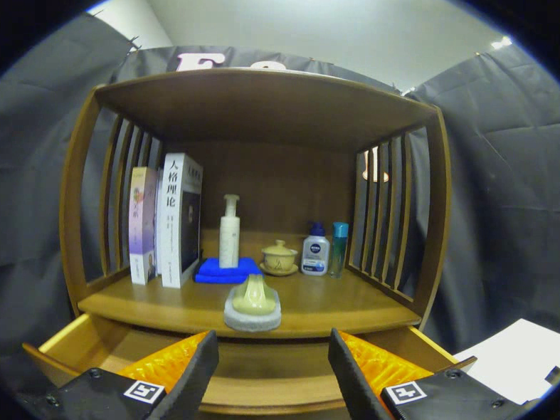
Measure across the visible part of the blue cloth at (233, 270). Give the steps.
True size ≈ 12.6 cm
Opposite edges: (198, 270), (260, 270)
Size in the image = 260 - 198 = 62 px
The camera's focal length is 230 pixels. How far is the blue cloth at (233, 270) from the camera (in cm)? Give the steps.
Depth = focal length * true size / size in the image = 230 * 12.6 / 62 = 46.7 cm
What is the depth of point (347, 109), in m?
0.325
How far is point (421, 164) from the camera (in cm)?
102.6
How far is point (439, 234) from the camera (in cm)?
28.0
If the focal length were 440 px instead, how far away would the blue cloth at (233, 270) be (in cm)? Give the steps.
Depth = focal length * true size / size in the image = 440 * 12.6 / 62 = 89.4 cm
